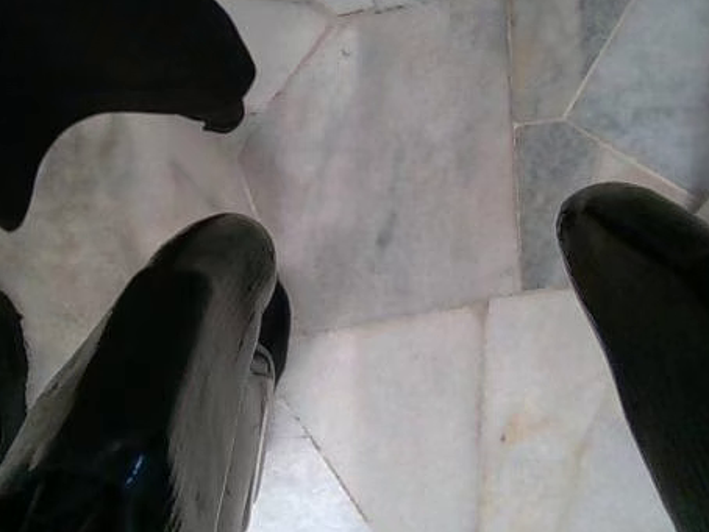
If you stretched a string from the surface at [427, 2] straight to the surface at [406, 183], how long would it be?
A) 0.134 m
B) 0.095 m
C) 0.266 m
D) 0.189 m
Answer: D) 0.189 m
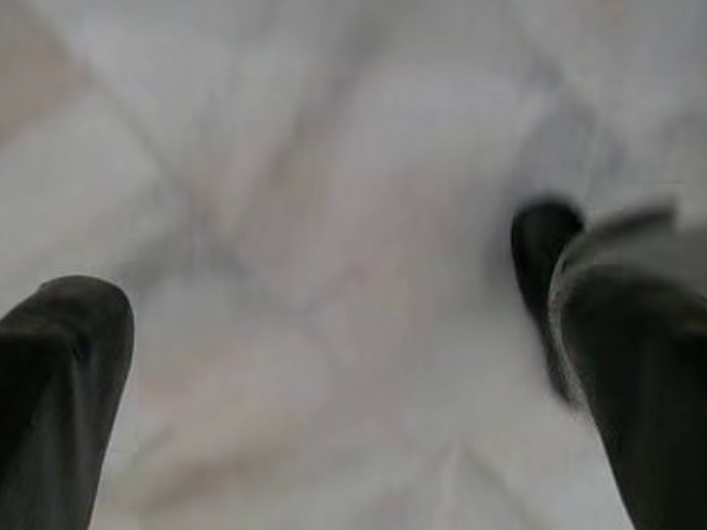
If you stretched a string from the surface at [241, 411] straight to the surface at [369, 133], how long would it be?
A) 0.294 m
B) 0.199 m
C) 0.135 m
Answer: A) 0.294 m
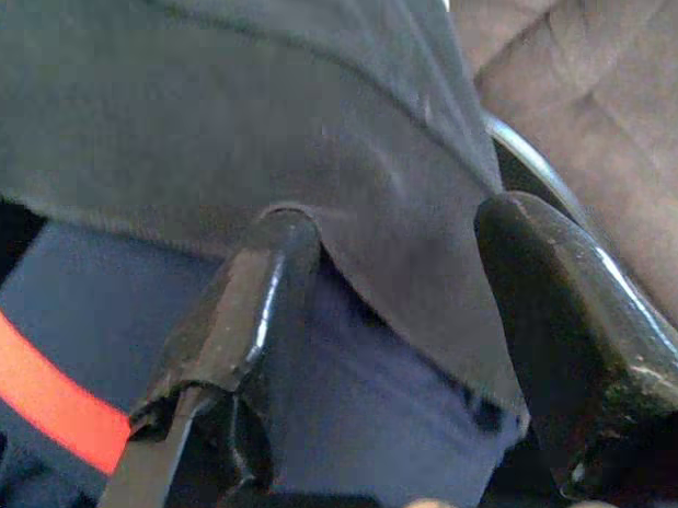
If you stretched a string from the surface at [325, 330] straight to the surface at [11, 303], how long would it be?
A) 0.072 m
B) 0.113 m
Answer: A) 0.072 m
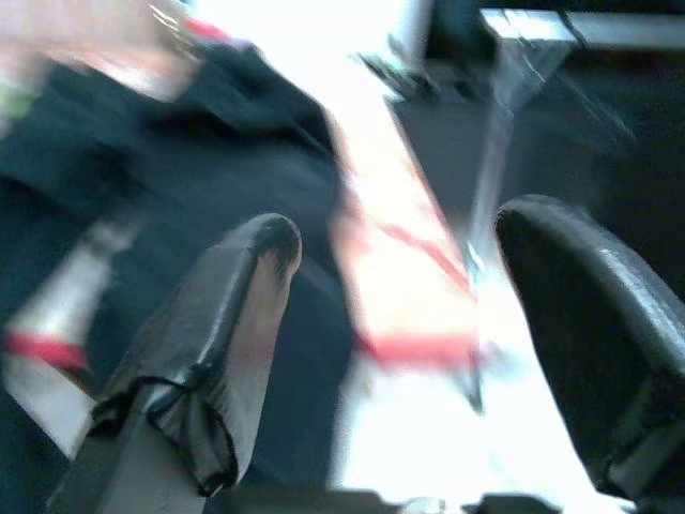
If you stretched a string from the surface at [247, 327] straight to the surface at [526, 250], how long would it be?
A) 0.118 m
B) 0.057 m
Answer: B) 0.057 m
